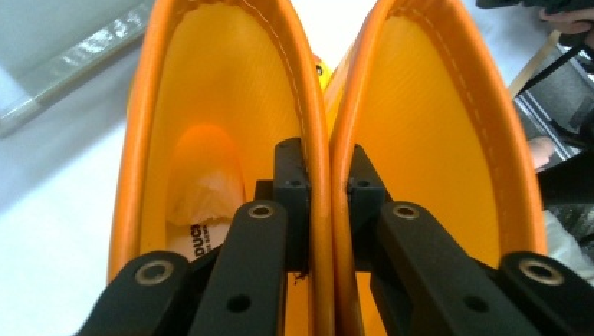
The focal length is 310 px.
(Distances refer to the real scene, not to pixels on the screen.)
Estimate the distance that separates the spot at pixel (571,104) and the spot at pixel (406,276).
159cm.
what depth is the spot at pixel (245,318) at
5cm.
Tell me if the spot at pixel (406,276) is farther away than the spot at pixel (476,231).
No.
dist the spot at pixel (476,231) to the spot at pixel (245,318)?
16cm.
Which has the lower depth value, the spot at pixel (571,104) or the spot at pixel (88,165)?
The spot at pixel (88,165).
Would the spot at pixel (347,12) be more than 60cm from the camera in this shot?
No.
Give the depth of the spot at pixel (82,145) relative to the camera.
23cm.
